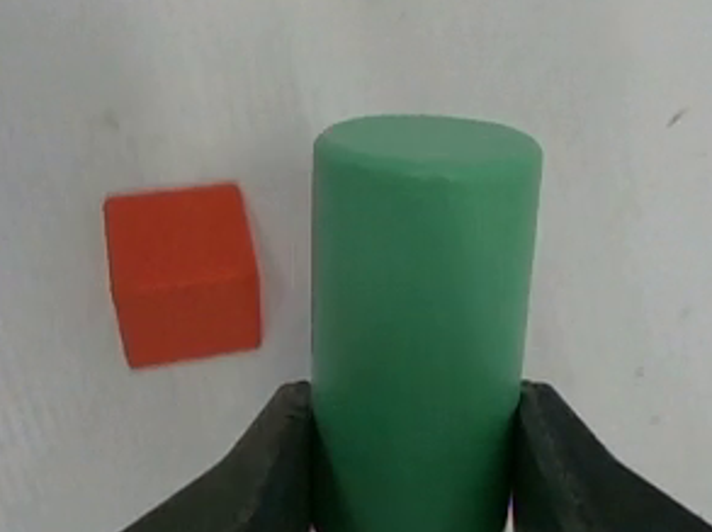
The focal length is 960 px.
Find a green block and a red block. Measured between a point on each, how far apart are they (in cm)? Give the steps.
Green block: pixel (424, 200), depth ≈ 11.3 cm
Red block: pixel (181, 244), depth ≈ 20.6 cm
Offset in the image plane ≈ 5.3 cm
Depth offset = 20.6 − 11.3 = 9.3 cm
Total distance = √(offset in the image plane² + depth offset²) = √(5.3² + 9.3²) = 10.7 cm
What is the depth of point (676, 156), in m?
0.24
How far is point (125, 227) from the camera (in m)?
0.21
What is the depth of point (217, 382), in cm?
22.3
